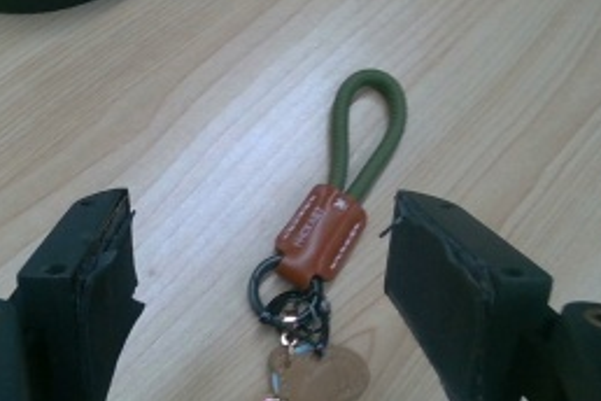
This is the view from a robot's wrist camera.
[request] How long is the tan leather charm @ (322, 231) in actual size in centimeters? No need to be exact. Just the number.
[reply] 4
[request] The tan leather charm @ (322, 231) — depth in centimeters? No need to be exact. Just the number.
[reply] 19
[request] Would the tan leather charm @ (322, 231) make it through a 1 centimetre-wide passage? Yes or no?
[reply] no
